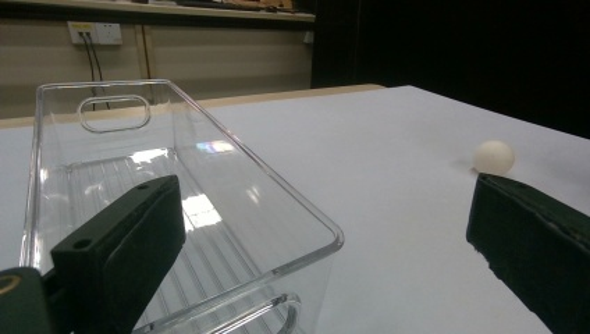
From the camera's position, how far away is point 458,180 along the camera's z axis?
32.5cm

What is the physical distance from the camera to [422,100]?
0.587 m

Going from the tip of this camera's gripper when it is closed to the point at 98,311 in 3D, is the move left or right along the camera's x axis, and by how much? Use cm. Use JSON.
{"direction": "left", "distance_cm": 4.5}

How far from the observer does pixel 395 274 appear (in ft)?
0.664

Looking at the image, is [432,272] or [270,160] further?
[270,160]

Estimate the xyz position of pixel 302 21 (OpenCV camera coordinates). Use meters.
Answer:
(0.042, -0.821, 1.695)

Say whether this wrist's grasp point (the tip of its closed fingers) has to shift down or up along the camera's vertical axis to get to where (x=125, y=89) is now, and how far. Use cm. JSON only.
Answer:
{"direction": "up", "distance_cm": 7.8}

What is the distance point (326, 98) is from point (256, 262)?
0.402m

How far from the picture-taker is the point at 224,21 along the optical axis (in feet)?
4.846

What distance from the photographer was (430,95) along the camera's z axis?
2.085 ft

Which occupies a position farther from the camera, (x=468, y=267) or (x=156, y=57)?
(x=156, y=57)

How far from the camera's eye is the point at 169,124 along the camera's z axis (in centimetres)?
31.0

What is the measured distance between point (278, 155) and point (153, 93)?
0.455 ft

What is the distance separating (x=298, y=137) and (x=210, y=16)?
1.310m

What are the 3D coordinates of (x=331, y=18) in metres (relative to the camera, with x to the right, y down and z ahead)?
(0.164, -0.667, 1.352)

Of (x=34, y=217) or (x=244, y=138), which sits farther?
(x=244, y=138)

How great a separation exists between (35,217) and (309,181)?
214 millimetres

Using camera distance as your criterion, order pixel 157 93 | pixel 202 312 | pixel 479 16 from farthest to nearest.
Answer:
pixel 479 16
pixel 157 93
pixel 202 312

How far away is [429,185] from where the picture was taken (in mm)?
309

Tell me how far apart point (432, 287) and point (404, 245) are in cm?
3.8

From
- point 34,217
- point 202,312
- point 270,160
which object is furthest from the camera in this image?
point 270,160

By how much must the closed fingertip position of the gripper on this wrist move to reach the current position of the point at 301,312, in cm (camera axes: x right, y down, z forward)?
(-0.7, 5.2, 1.1)

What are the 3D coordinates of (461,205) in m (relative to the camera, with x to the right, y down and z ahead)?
(0.156, 0.036, 0.282)

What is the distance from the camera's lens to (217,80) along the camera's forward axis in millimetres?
1600

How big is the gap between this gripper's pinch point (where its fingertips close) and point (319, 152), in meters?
0.241

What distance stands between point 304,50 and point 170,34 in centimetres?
78.6

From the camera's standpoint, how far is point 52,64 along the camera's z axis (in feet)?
3.817
